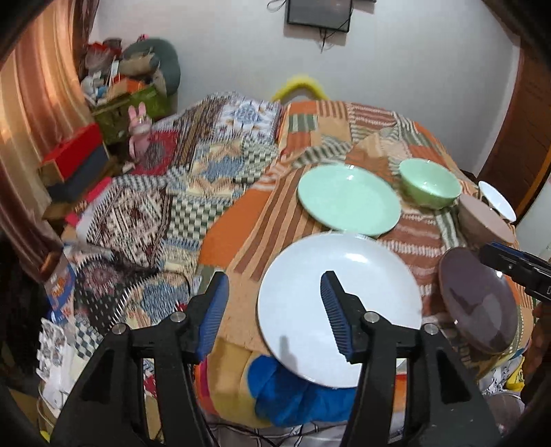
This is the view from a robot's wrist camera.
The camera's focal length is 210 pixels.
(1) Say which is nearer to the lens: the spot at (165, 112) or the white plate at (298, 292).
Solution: the white plate at (298, 292)
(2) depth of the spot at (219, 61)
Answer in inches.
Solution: It's roughly 43 inches from the lens.
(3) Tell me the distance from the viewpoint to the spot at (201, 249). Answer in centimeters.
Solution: It's about 30 centimeters away.
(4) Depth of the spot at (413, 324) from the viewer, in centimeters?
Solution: Its depth is about 18 centimeters.
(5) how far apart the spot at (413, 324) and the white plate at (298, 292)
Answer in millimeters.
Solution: My estimate is 145 millimeters.
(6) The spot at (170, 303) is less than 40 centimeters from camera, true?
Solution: Yes.
